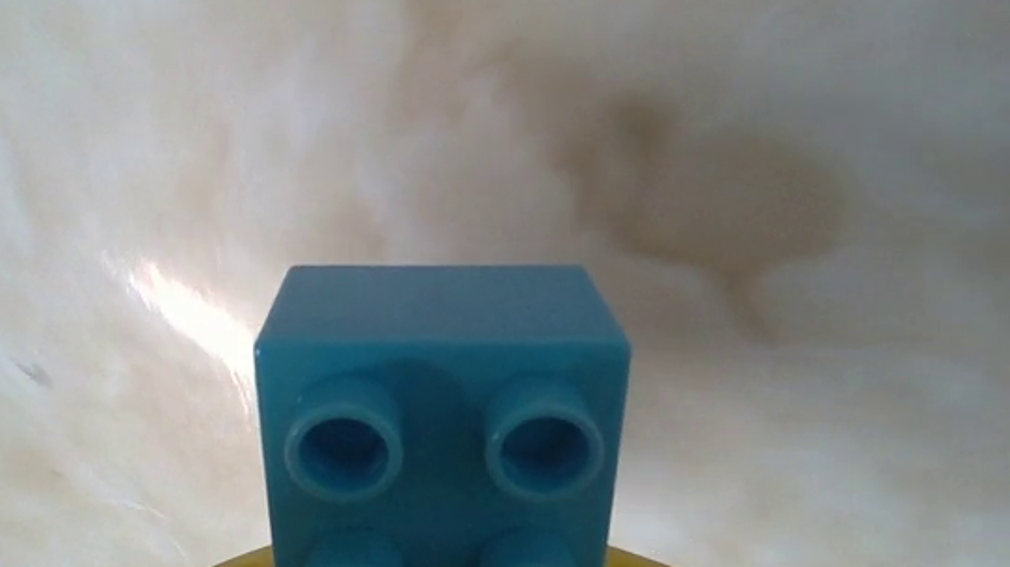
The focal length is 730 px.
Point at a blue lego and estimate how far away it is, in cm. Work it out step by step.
Pixel: (443, 402)
Edges: (270, 506), (611, 506)
Apparent size = 611 − 270 = 341 px
True size ≈ 2.9 cm
Depth = focal length × true size / apparent size = 730 × 2.9 / 341 = 6.2 cm
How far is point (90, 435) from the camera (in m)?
0.146
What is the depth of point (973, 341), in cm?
11.2
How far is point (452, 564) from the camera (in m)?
0.063
